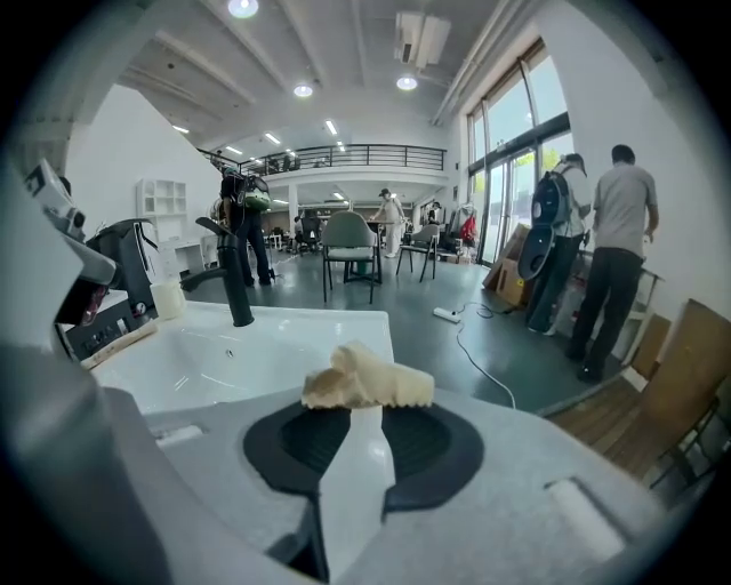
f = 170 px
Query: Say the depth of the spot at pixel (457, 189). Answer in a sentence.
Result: The camera is 4.24 m from the spot at pixel (457, 189).
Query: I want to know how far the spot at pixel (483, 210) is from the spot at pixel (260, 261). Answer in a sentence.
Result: The distance is about 4.68 m.
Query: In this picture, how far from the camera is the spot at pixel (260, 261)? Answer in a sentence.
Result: That's 1.92 m.
